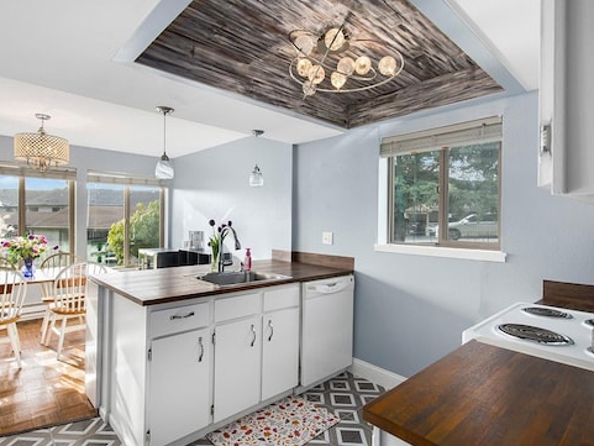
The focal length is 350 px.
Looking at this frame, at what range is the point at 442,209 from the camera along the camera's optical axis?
2586 millimetres

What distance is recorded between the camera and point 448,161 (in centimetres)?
257

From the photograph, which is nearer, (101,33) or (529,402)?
(529,402)

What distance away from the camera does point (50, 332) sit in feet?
11.3

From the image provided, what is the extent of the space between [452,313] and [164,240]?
15.3 ft

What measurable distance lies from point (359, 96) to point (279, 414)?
238cm

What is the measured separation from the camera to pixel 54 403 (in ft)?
7.66

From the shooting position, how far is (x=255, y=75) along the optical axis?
7.04 ft

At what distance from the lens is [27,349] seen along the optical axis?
10.7 ft

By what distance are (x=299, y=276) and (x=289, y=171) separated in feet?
4.13

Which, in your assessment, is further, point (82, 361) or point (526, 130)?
point (82, 361)

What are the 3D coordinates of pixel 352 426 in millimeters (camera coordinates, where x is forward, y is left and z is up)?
(2251, -349, -1307)

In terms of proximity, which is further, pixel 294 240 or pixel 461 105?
pixel 294 240

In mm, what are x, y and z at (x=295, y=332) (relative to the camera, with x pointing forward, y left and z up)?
(2532, 16, -803)

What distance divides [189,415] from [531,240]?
2.24 meters

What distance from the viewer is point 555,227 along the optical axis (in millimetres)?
2068

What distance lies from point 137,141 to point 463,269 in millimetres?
4077

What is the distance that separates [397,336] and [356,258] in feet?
2.23

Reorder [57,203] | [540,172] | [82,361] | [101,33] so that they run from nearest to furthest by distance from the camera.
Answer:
[540,172]
[101,33]
[82,361]
[57,203]

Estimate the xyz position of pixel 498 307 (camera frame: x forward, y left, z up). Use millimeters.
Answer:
(2269, -1256, -527)

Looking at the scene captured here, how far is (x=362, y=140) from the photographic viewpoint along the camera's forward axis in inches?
115

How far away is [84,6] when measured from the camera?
1.22 metres

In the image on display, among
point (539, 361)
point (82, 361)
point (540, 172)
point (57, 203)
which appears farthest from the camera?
point (57, 203)
